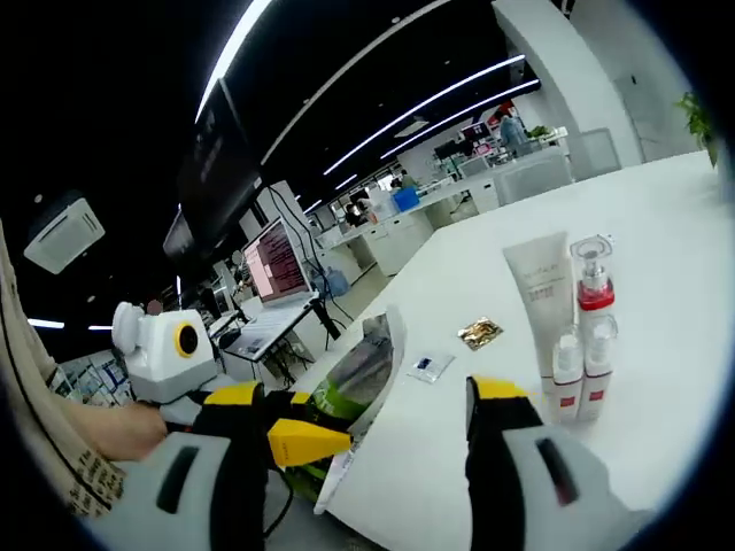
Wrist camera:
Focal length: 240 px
The depth of point [312, 301] exceeds that of point [192, 414] by 520 mm.
Point [439, 218] sits 3178 mm from the camera.
The estimated depth of point [524, 260] from the camera is 163 mm.
The scene depth at point [331, 400] is 127 mm.
The camera sees point [446, 374] at a depth of 331 mm.
Along the camera's viewing axis, point [440, 263] is 760 mm out.
